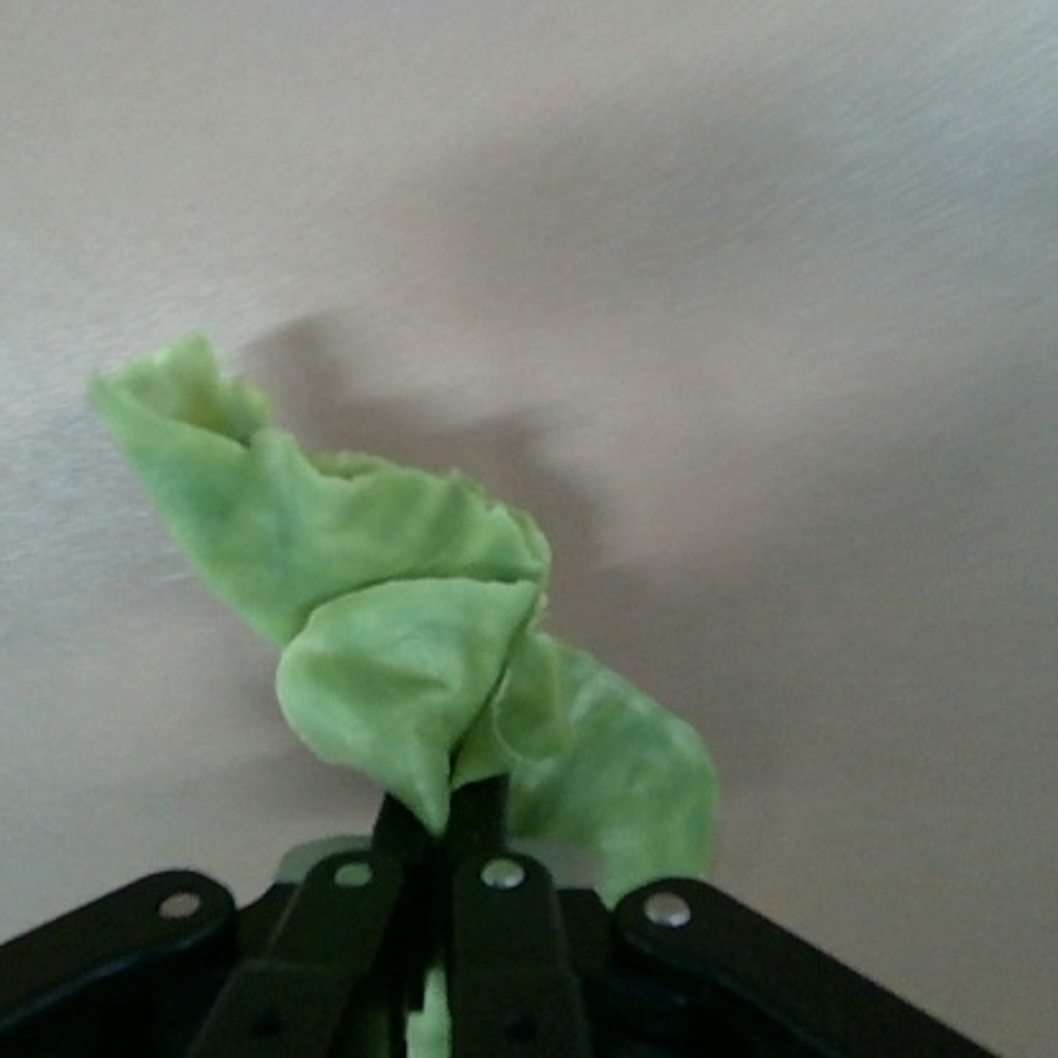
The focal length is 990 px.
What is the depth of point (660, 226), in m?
0.160
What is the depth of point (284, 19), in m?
0.155
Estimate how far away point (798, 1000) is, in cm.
9.5
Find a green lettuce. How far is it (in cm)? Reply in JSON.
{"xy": [394, 583], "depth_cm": 13.9}
